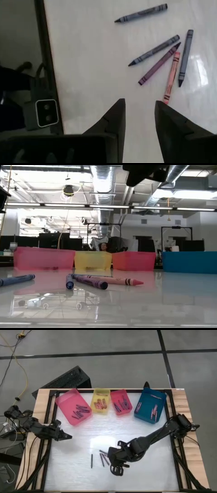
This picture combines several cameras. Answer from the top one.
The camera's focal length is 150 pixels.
[request] How do I reposition the tool tip sideways and up or down so it's aimed at the dark blue-grey wax stick at (x=142, y=14)?
A. 0.02 metres right, then 0.08 metres up
B. 0.02 metres right, then 0.08 metres down
[reply] A. 0.02 metres right, then 0.08 metres up
[request] How do I reposition the tool tip sideways and up or down so it's aimed at the dark blue stick at (x=184, y=58)?
A. 0.08 metres left, then 0.01 metres up
B. 0.08 metres right, then 0.01 metres up
[reply] B. 0.08 metres right, then 0.01 metres up
[request] how far sideways is the salmon-pink stick at (x=171, y=78) from the tool tip
A. 0.06 metres right
B. 0.06 metres left
[reply] A. 0.06 metres right
[request] How far are the tips of the gripper jaws from the purple stick at (x=159, y=64)?
A. 0.08 metres
B. 0.05 metres
C. 0.14 metres
D. 0.03 metres
[reply] C. 0.14 metres
